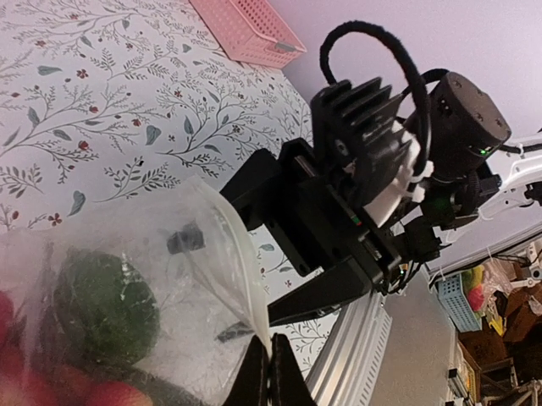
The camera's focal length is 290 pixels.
depth from camera for the point at (145, 30)
A rough figure will do.

16 inches

What's the z-distance of the point at (447, 156) from the camera? A rough figure will do.

6 inches

Find the depth of the point at (27, 306). A rough figure will do.

6 inches

Depth check: which is nearer the camera, the point at (115, 76) or the point at (447, 157)?

the point at (447, 157)

depth from camera for the point at (352, 279)
A rough figure will do.

5 inches

Give me the range from the camera to the point at (445, 306). A rough figure will do.

29 inches

